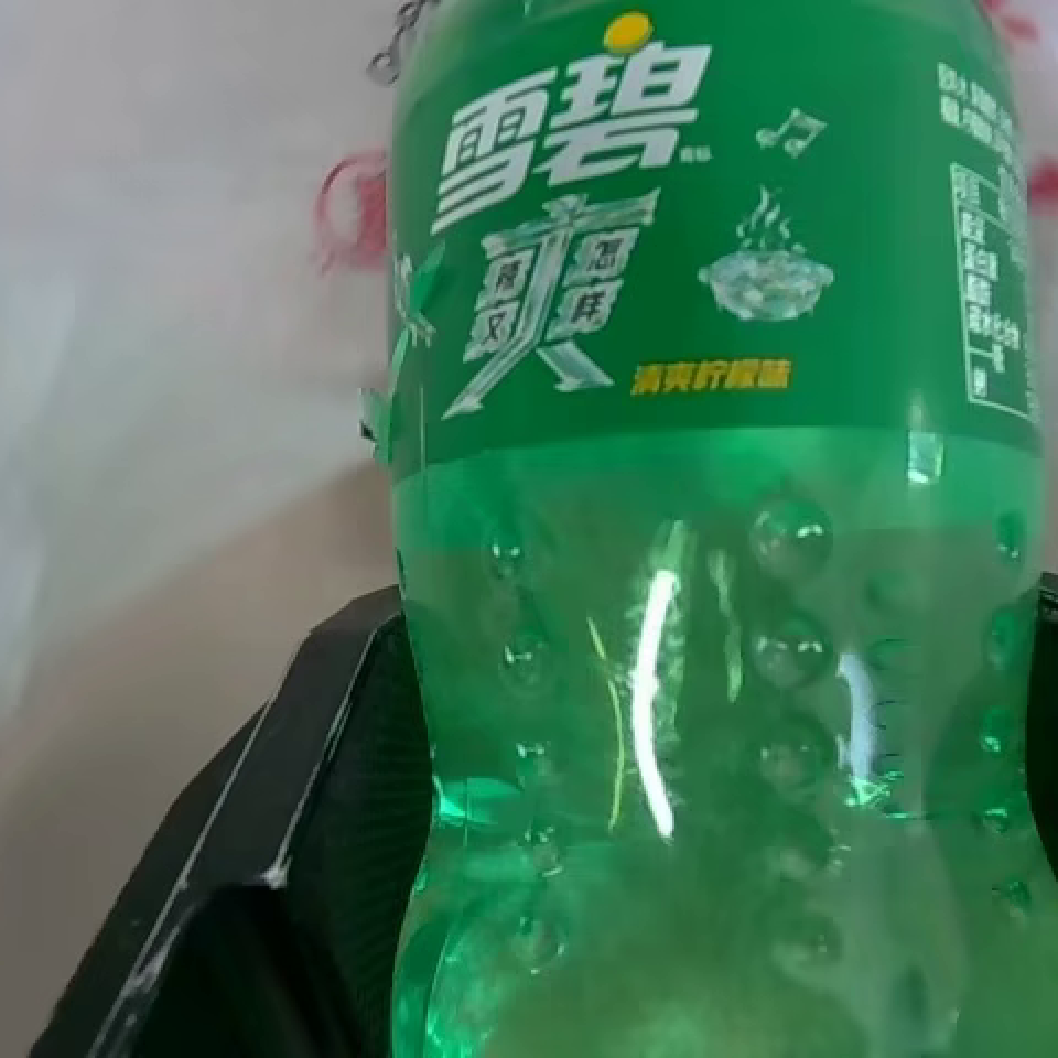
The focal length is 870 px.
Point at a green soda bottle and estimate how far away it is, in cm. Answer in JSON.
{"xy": [710, 417], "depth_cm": 6.7}
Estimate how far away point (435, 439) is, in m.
0.08
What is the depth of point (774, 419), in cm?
6.7
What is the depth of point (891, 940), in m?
0.07
